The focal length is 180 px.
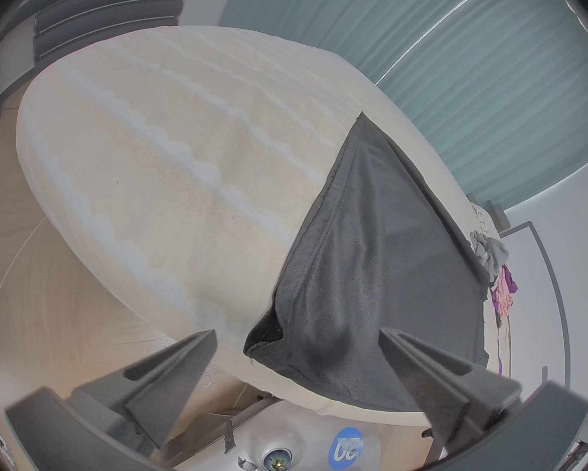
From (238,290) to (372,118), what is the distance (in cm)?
49.9

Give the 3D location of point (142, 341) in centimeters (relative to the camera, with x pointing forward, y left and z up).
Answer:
(33.7, 38.6, -26.3)

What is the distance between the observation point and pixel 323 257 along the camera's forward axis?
0.14m

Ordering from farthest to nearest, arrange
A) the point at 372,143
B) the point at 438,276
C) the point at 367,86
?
the point at 367,86, the point at 372,143, the point at 438,276

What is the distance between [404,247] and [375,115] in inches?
16.86

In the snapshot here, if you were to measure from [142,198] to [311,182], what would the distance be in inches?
5.57

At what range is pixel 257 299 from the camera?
0.361 ft

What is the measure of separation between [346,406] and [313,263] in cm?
13.1

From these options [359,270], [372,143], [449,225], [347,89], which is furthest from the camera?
[347,89]

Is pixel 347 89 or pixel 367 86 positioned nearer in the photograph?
pixel 347 89

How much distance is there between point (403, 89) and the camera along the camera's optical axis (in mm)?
1042

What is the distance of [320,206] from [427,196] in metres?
0.32

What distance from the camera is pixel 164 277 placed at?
9.2 centimetres

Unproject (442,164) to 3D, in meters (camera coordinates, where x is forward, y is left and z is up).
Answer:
(0.912, -0.939, 0.464)

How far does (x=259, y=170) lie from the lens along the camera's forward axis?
0.15 meters

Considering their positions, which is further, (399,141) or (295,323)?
(399,141)

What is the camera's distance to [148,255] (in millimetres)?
91

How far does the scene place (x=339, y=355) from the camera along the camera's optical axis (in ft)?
0.36

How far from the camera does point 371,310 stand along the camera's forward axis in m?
0.14

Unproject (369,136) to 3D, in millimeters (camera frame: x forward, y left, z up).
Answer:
(292, -135, 181)

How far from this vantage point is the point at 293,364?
10.0 centimetres

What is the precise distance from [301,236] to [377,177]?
0.539 ft

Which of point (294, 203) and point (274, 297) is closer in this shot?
point (274, 297)
